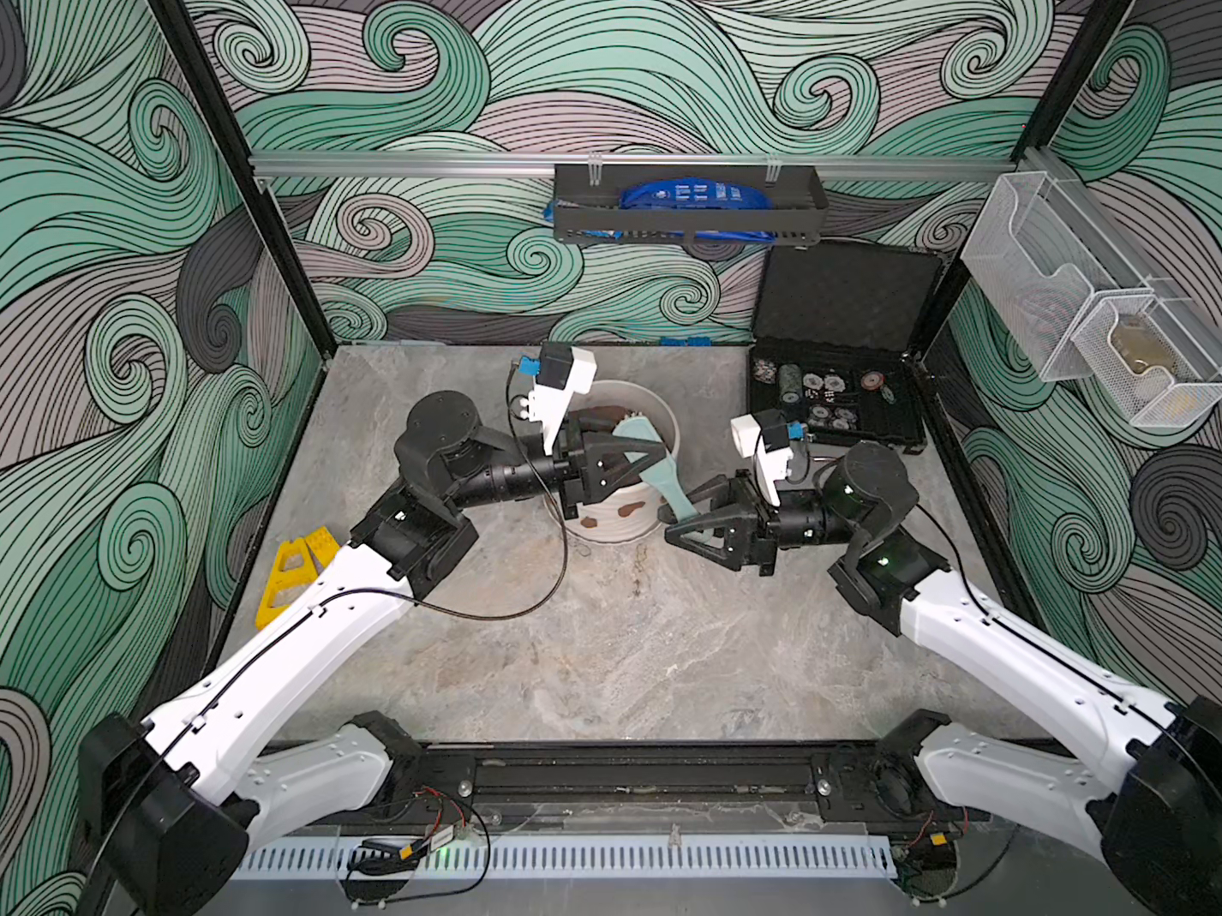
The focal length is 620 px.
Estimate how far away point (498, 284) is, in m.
1.173
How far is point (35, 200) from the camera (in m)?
0.621
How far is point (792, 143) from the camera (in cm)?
95.9
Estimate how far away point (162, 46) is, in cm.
81.3
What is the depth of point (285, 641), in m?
0.446
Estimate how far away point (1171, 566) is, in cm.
74.1
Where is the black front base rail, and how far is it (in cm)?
(452, 772), 76.0 cm
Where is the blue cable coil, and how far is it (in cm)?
(673, 193), 94.3 cm
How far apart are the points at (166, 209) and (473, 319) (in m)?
0.523
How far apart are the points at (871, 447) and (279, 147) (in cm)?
94.2
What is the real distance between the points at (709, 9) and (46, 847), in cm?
121.2
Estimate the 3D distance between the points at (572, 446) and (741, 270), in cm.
73.8
